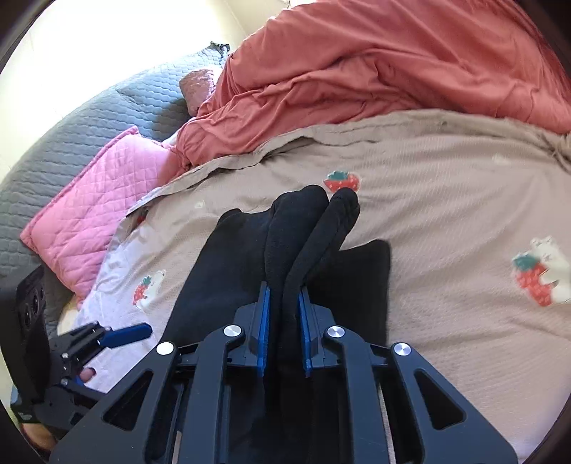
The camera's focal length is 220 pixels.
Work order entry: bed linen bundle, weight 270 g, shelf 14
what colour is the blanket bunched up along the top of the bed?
It's a coral red.
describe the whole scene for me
A black gripper with blue-edged fingers is over a bed, with black fabric bunched up at its fingers. The sheet is pale with a strawberry print, and a reddish blanket is piled at the top. Pink cushions and a grey quilted surface are off to the left.
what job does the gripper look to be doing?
Handling black fabric, maybe folding it
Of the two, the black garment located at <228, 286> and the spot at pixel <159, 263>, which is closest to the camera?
the black garment located at <228, 286>
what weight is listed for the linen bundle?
270 g
